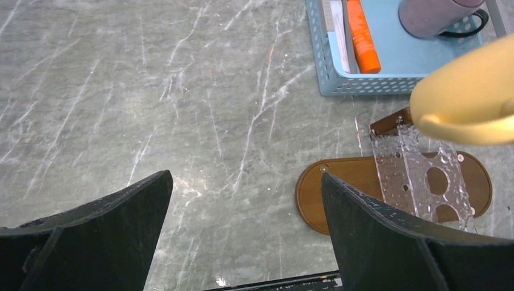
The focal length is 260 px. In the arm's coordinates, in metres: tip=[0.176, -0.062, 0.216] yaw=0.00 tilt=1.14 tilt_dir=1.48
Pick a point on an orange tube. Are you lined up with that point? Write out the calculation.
Orange tube: pixel (367, 56)
Going straight down, the gripper lands at: (220, 197)
Offset right in the image ≈ 0.212 m
Offset up in the image ≈ 0.217 m
Image right, in the arm's axes = (cos(yaw), sin(yaw)) = (cos(0.00), sin(0.00)) = (1.000, 0.000)
Image up, in the arm's axes = (-sin(yaw), cos(yaw)) = (0.000, 1.000)
Move = offset right × image right + offset up × image up = 0.212 × (1.000, 0.000) + 0.217 × (0.000, 1.000) = (0.212, 0.217) m
Target = tip + move = (0.176, -0.062) + (0.212, 0.217) = (0.388, 0.155) m
Length of the move = √(0.212² + 0.217²) = 0.303 m
Lined up (within 0.02 m)? 0.303 ≥ 0.02, so no
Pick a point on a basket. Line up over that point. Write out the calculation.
Basket: pixel (411, 56)
Going straight down, the gripper lands at: (220, 197)
Offset right in the image ≈ 0.316 m
Offset up in the image ≈ 0.246 m
Image right, in the arm's axes = (cos(yaw), sin(yaw)) = (cos(0.00), sin(0.00)) = (1.000, 0.000)
Image up, in the arm's axes = (-sin(yaw), cos(yaw)) = (0.000, 1.000)
Move = offset right × image right + offset up × image up = 0.316 × (1.000, 0.000) + 0.246 × (0.000, 1.000) = (0.316, 0.246) m
Target = tip + move = (0.176, -0.062) + (0.316, 0.246) = (0.492, 0.184) m
Length of the move = √(0.316² + 0.246²) = 0.400 m
Already lined up (within 0.02 m)? 0.400 ≥ 0.02, so no
